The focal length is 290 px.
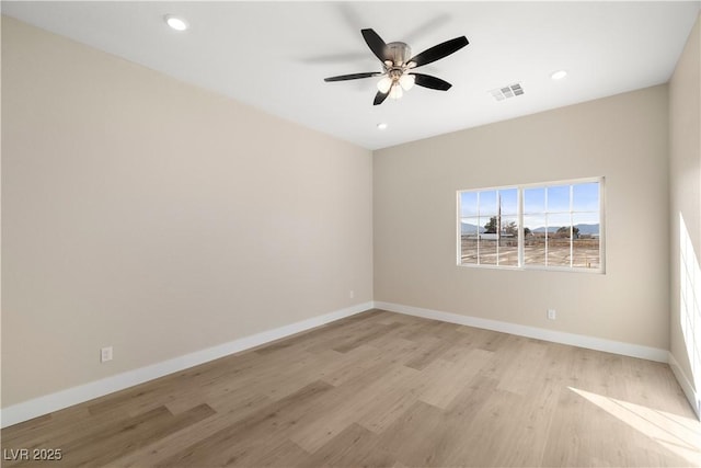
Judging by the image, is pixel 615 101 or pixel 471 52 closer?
pixel 471 52

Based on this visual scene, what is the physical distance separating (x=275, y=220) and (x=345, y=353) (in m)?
1.90

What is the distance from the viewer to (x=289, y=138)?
13.4ft

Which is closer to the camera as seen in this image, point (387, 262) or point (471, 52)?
point (471, 52)

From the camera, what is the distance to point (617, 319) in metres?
3.31

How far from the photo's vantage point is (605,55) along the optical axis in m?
2.56

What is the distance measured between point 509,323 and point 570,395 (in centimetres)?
156

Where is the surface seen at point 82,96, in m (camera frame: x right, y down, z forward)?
(-2.24, -1.14, 2.44)

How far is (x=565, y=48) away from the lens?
8.10 ft

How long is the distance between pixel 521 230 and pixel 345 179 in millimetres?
2780

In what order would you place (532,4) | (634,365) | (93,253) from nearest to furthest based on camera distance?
(532,4), (93,253), (634,365)

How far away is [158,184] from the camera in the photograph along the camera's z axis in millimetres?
2857

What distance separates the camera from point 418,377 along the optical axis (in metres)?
2.82

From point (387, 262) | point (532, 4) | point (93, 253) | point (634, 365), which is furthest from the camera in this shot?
point (387, 262)

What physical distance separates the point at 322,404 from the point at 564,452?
5.46 ft

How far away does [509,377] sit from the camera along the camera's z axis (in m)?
2.81

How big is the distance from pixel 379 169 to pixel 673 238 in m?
3.89

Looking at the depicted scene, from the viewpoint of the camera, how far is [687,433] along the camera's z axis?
202 centimetres

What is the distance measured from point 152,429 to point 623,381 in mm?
3991

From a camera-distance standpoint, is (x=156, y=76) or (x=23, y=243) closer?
(x=23, y=243)

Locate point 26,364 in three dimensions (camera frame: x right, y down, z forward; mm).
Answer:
(-2407, 969, 2170)

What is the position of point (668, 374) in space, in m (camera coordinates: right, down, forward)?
(3.08, 1.36, 2.83)

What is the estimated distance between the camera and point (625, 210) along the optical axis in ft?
10.7
